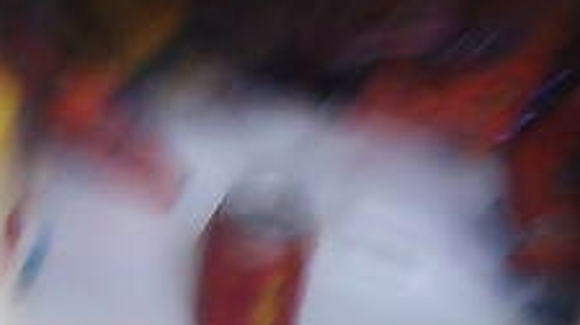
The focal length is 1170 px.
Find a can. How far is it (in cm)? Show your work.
Pixel: (253, 282)
Edge pixels: (193, 257), (307, 280)
Size in pixels = sqrt((307 - 193)**2 + (280 - 257)**2) = 116 px
Physical size ~ 7.0 cm
Distance from the camera = focal length * physical size / size in pixels = 1170 * 7.0 / 116 = 70.6 cm
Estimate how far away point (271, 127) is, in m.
0.90
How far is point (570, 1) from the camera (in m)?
0.85
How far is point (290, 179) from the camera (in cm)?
86.2
